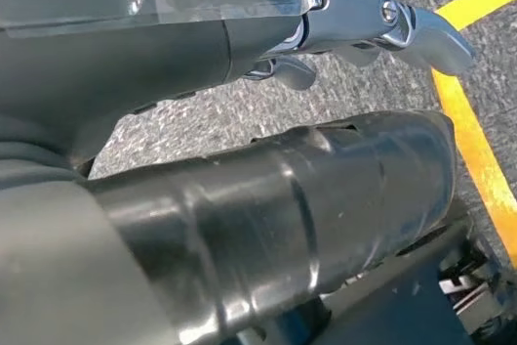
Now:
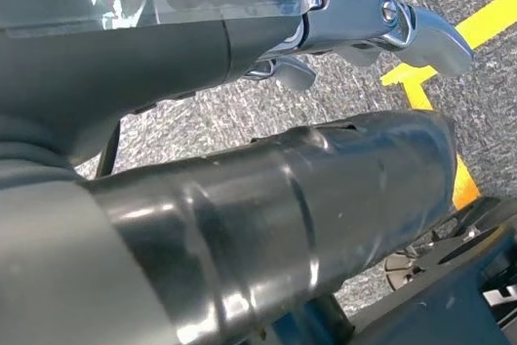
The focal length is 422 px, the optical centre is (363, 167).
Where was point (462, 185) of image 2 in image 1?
[477, 147]
